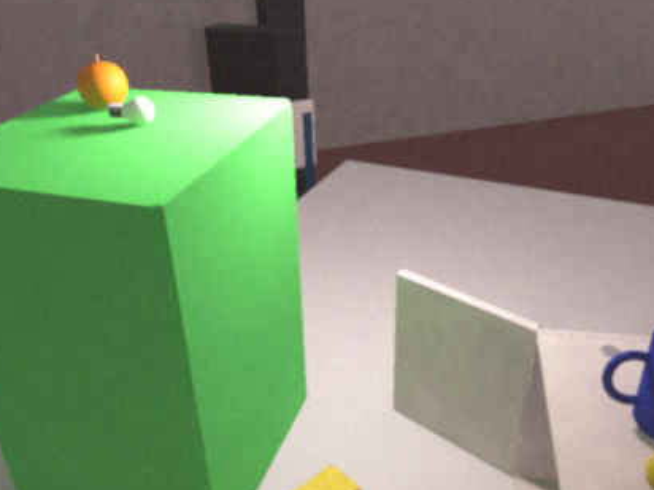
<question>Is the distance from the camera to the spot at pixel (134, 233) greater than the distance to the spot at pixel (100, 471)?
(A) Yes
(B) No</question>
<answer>B</answer>
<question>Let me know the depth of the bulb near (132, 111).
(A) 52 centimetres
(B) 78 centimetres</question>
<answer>B</answer>
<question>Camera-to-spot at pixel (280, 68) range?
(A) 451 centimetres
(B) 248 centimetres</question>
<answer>B</answer>
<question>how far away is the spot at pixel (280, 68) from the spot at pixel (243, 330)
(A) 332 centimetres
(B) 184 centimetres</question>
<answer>B</answer>
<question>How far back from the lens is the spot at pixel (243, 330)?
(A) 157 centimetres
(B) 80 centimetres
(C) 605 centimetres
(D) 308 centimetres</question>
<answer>B</answer>
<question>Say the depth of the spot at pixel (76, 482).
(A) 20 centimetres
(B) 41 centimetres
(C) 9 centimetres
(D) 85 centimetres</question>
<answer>D</answer>
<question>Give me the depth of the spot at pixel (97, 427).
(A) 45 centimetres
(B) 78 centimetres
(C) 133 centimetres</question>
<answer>B</answer>
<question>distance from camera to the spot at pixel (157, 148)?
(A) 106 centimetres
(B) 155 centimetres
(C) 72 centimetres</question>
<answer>C</answer>
